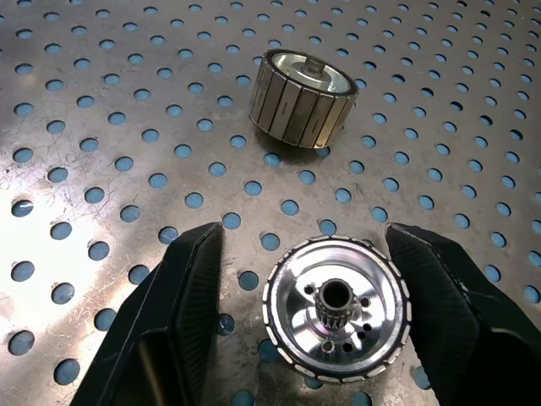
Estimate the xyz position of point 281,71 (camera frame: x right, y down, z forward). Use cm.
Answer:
(0.6, -4.4, 10.9)

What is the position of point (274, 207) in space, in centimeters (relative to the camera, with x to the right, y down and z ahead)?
(0.3, 0.0, 11.9)

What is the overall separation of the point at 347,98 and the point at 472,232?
70 mm

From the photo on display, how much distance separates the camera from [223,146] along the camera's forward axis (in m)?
0.129

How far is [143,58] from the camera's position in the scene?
0.145m

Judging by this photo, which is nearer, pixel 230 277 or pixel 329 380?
pixel 329 380

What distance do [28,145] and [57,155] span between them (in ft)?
0.036

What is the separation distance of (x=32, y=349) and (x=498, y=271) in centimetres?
14.9

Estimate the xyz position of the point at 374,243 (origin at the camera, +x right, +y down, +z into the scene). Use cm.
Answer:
(3.9, 1.3, 11.8)

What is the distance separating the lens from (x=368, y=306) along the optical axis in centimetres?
8.5

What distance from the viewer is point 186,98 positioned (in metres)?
0.138

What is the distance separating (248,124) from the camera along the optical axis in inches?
5.34

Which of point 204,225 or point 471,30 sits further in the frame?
point 471,30

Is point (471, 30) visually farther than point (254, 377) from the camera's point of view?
Yes

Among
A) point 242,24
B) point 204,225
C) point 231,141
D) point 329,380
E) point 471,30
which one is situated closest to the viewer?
point 329,380

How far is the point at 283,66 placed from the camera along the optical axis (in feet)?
0.369

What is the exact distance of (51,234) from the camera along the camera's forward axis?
0.103 metres

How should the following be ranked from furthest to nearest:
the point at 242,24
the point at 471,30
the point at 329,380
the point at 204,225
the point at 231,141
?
the point at 471,30 → the point at 242,24 → the point at 231,141 → the point at 204,225 → the point at 329,380

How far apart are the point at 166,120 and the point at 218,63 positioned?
0.134ft

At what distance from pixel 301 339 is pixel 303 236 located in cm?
4.1

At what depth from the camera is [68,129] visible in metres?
0.122

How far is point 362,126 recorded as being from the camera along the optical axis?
5.66 inches
